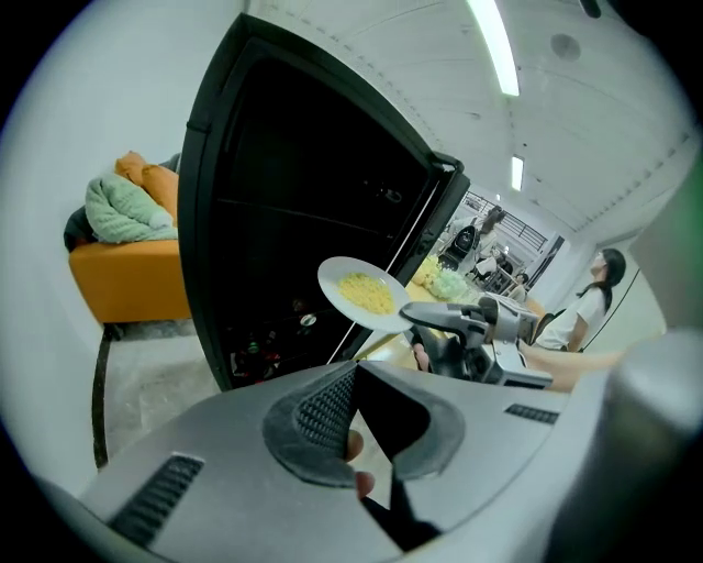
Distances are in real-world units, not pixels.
The Euclidean distance from pixel (412, 241) to pixel (478, 174) measures 4.6 meters.
Along the camera's viewing axis, pixel (455, 255) is 1.9 meters out.
From the look of it, pixel (478, 174) is 3.0 meters from the camera.
The range from the camera to pixel (412, 241) is 0.3 meters.
Pixel (489, 173) and pixel (495, 360) differ in depth, and the closer of them is pixel (495, 360).
Pixel (480, 228) appears at a camera distance of 1.6 meters.
Taking depth into account, pixel (480, 228) and pixel (495, 360) are 2.1 meters apart.
